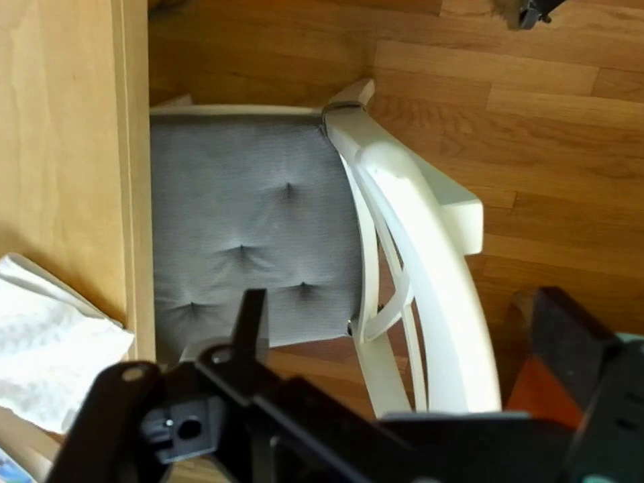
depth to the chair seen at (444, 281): 0.288 m
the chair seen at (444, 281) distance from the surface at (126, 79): 0.328 m
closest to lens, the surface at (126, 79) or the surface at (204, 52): The surface at (126, 79)
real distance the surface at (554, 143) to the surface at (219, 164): 0.815 m
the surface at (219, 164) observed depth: 0.735 m
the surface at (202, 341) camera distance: 0.845 m
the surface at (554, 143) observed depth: 1.153 m
